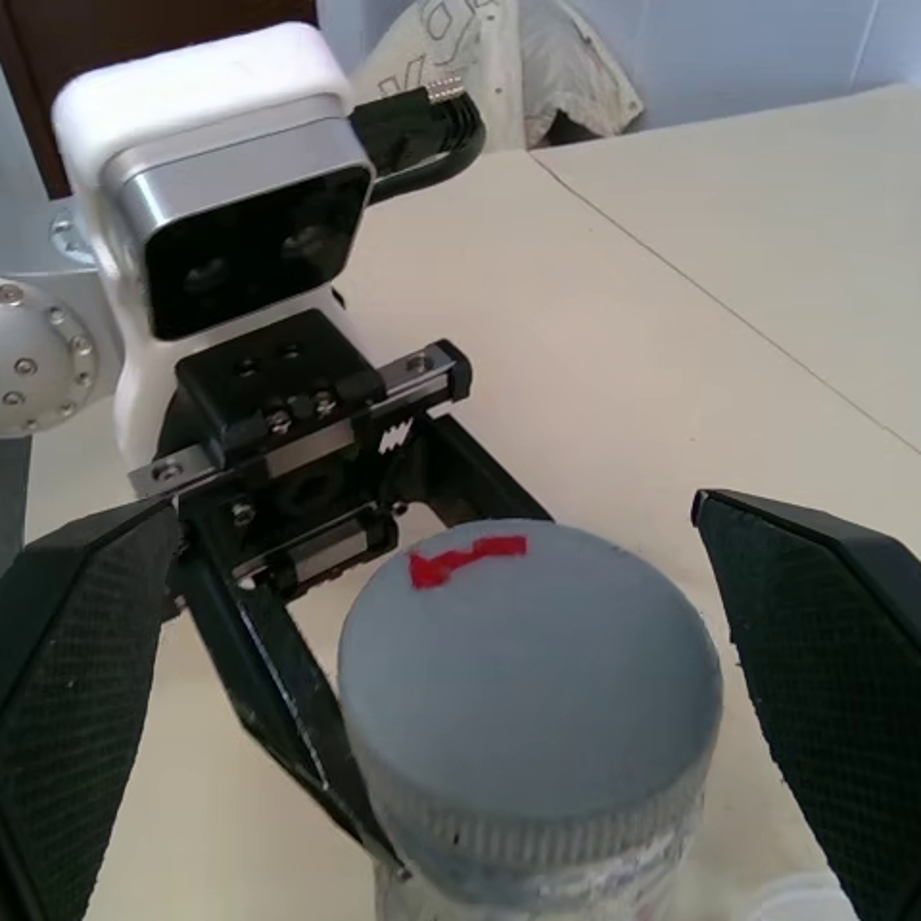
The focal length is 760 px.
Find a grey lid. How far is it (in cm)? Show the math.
Location: (532, 701)
Edges: (340, 693), (720, 693)
Size in pixels = 720 - 340 = 380 px
Physical size ≈ 4.5 cm
Distance = focal length × physical size / size in pixels = 760 × 4.5 / 380 = 9.0 cm
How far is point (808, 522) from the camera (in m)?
0.080
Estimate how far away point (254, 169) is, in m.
0.115
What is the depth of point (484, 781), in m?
0.080
